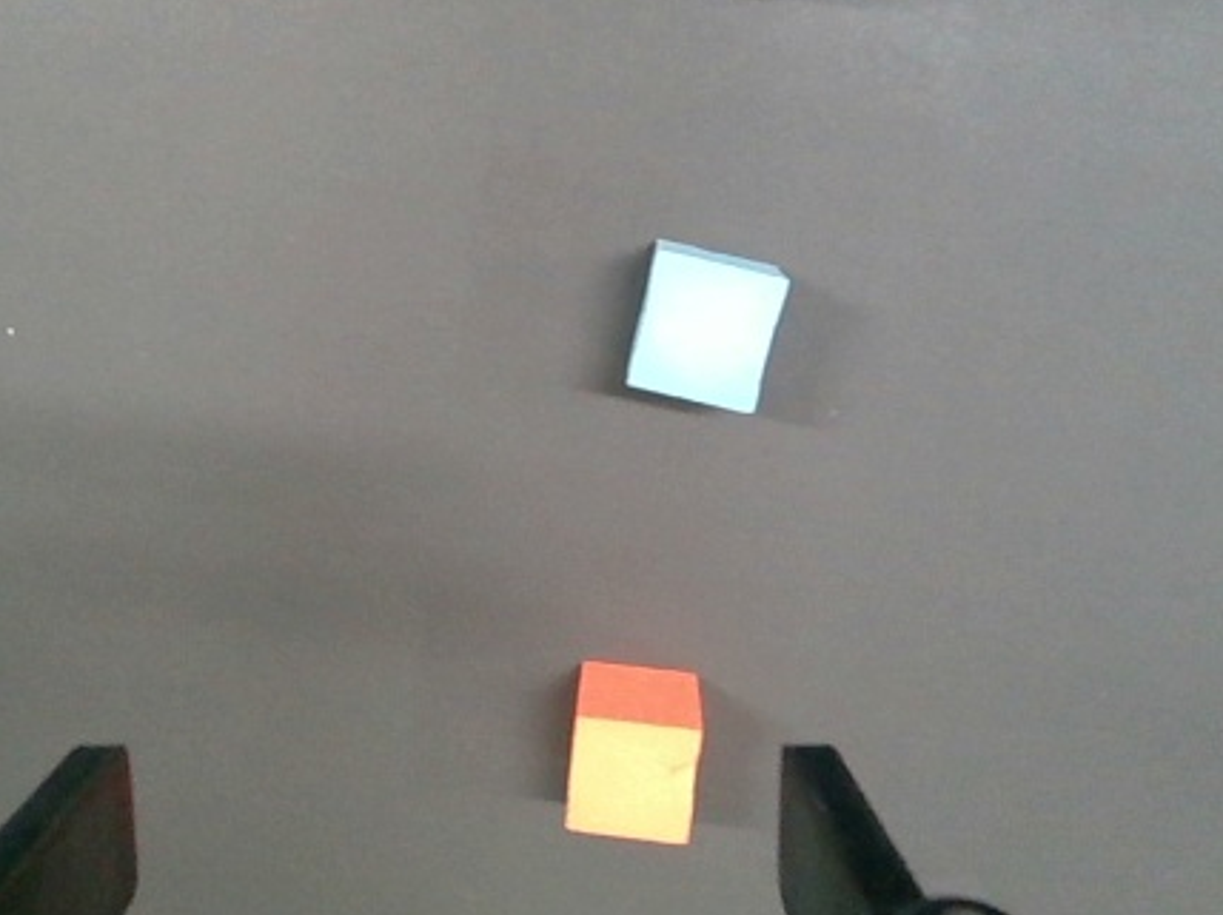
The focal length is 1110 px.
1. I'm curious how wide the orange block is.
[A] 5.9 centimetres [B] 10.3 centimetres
A
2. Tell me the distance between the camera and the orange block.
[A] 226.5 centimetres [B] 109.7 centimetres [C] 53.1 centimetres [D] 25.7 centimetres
C
